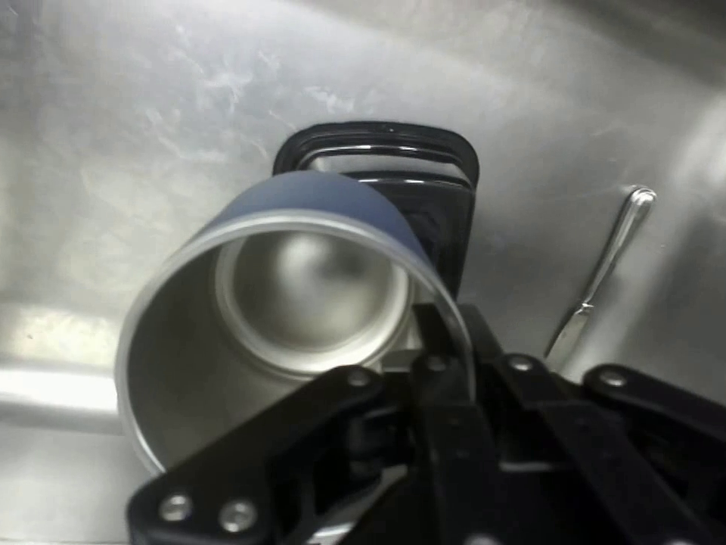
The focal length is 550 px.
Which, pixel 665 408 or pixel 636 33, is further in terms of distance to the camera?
pixel 636 33

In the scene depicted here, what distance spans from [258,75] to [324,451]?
0.276 metres

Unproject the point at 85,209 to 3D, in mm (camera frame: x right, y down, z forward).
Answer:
(-178, -40, 352)

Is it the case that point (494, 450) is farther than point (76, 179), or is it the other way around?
point (76, 179)

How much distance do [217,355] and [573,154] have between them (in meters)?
0.310

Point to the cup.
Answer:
(311, 193)

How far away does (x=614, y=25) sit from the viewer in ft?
1.191

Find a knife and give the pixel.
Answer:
[610,254]

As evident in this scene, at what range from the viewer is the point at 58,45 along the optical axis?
0.302 metres

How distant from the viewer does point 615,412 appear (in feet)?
0.381

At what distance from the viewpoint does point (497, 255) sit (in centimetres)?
44.0

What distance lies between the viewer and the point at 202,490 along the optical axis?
87 mm

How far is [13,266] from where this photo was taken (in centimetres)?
35.9

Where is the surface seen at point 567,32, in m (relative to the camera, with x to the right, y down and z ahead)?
(0.130, -0.154, 0.360)

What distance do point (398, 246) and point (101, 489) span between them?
35.9 centimetres

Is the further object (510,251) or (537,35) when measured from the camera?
(510,251)

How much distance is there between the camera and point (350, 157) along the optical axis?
0.346 meters

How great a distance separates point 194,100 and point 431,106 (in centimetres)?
14.9

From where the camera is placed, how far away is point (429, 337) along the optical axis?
148 millimetres
